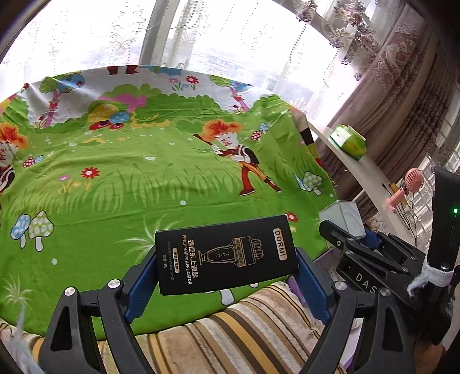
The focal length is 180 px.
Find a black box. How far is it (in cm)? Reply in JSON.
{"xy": [222, 256], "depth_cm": 9.3}
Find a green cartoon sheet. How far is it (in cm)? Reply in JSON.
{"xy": [111, 156], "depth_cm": 29.2}
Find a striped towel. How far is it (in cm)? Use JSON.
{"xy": [266, 333], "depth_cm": 14.2}
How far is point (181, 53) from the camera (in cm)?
42.2
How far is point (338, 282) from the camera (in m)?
0.067
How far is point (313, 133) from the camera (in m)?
0.872
